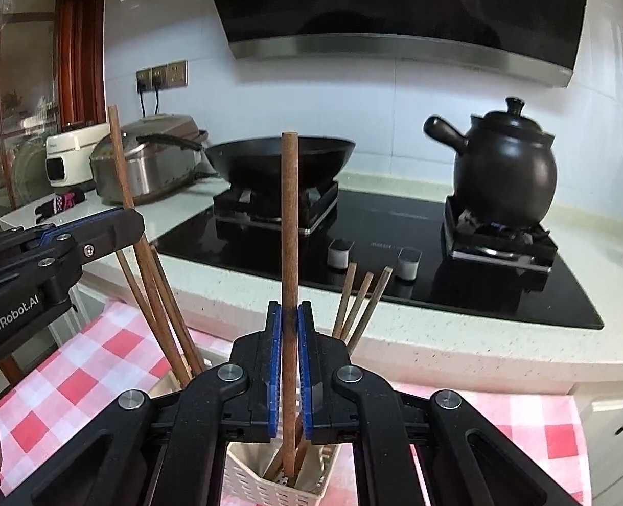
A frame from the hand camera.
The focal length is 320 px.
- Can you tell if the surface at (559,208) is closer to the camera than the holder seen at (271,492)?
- no
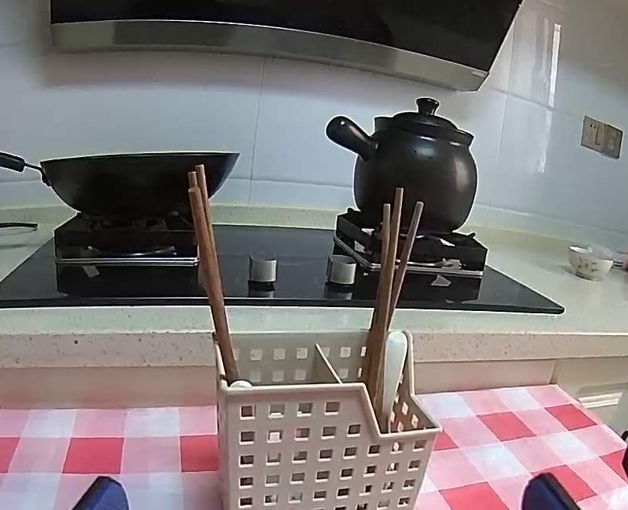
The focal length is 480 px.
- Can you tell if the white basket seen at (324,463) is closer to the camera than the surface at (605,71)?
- yes
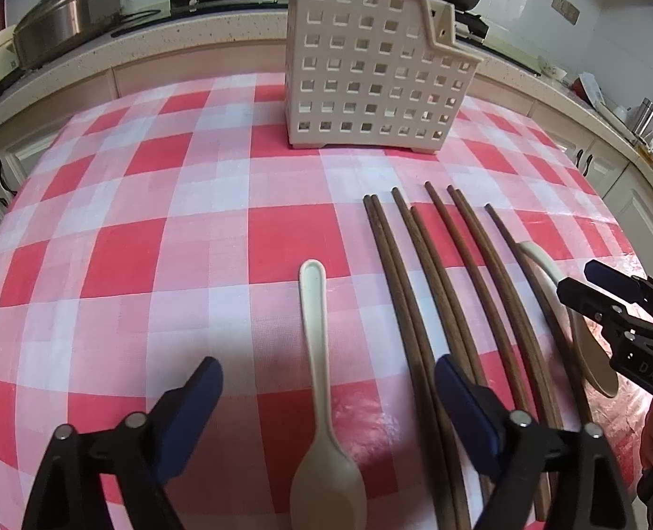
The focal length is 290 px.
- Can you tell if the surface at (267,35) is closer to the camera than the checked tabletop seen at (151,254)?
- no
